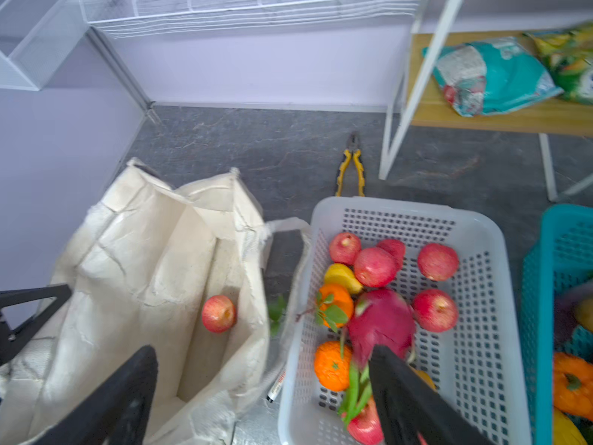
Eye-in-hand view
Starting above the red apple-like fruit seen at [217, 312], does the gripper need to move right in the image to reach the yellow fruit seen at [339, 275]?
A: no B: yes
-> B
To push the white basket seen at [469, 357] off the nearer of the photo's left and right edges, which side of it do I poke, left or right?
A: right B: left
-> B
Suppose each object is pasted where the other one was. Is the red apple-like fruit seen at [217, 312] now to the left or right of the yellow fruit seen at [339, 275]?
A: right B: left
-> A
Suppose a sheet of paper hides the photo's right half. Would most of the white basket seen at [469, 357] be hidden?
A: yes B: no
-> A
